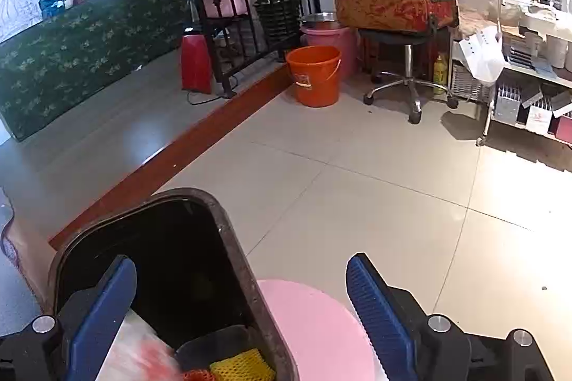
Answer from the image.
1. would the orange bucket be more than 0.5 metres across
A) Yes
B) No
B
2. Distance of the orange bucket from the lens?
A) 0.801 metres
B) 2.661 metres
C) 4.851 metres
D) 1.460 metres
D
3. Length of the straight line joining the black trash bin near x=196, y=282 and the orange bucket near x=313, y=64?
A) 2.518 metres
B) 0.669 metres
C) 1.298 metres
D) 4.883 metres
C
